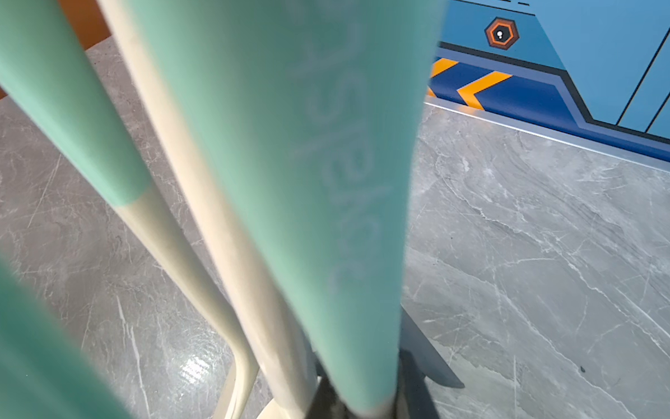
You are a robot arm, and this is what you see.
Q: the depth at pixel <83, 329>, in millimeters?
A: approx. 416 millimeters
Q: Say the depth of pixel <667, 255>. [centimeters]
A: approx. 40 centimeters
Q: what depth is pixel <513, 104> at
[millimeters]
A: approx. 559 millimeters
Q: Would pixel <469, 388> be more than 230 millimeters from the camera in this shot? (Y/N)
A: Y
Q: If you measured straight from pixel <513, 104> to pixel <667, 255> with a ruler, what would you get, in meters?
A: approx. 0.27 meters
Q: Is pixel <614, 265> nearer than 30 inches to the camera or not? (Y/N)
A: Y
